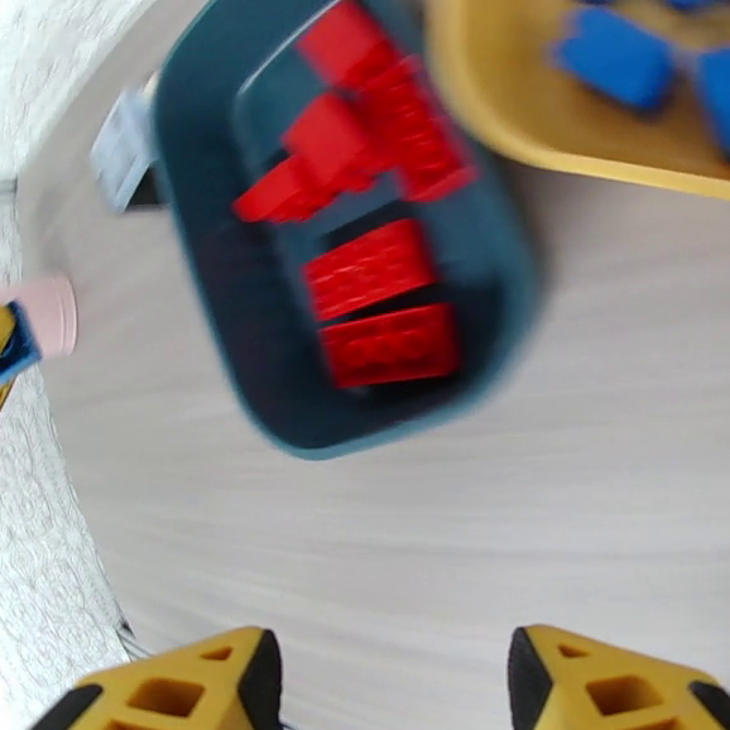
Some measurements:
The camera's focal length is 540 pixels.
Fingertips: closer than 0.3 m to the yellow tub located at (664, 134)? (Y/N)
Y
Distance from the end of the fingers to the teal tub located at (211, 254), please. Give it in m.
0.235 m
